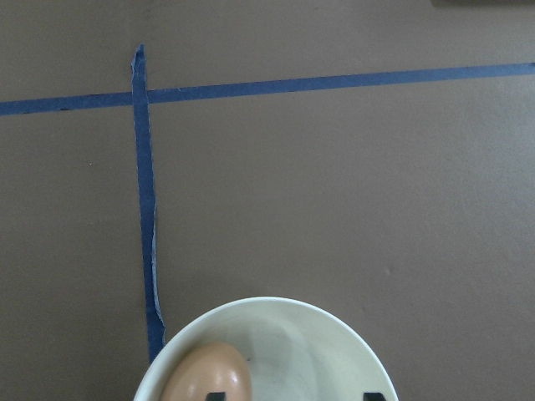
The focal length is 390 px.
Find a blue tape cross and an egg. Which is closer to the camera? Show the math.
Blue tape cross: at (140, 100), depth ≈ 25.7 cm
Egg: at (214, 368), depth ≈ 18.3 cm
Compare the depths: 18.3 < 25.7
Closer: egg
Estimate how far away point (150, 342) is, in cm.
21.7
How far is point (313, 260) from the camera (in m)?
0.239
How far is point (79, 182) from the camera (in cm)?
23.7
